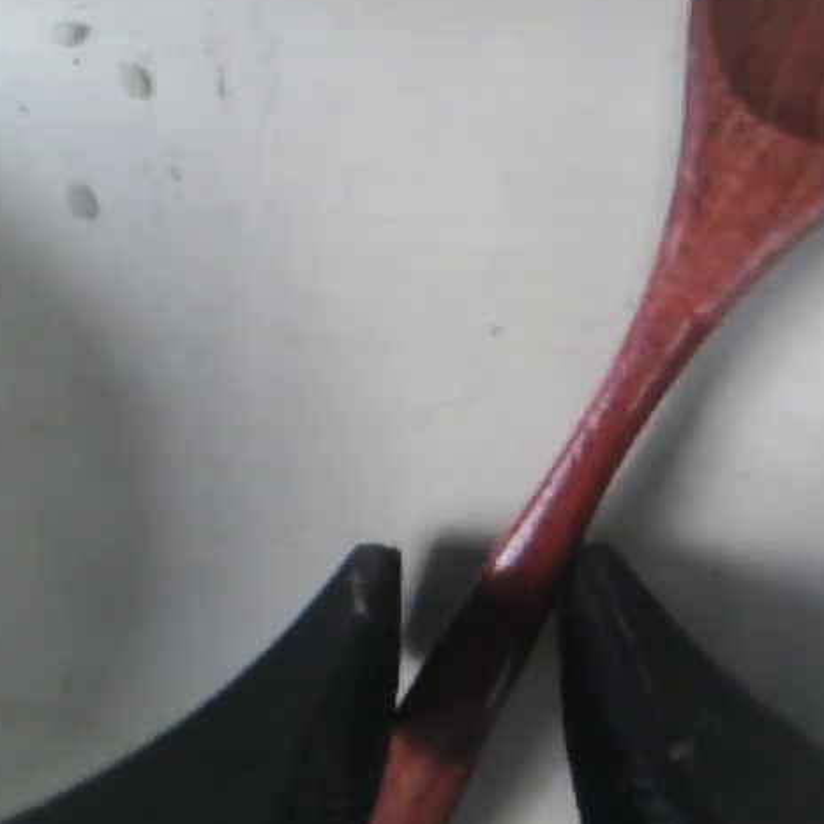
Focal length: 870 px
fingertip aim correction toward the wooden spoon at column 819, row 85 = 3.7 cm right; 6.8 cm up
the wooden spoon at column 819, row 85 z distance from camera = 9.9 cm
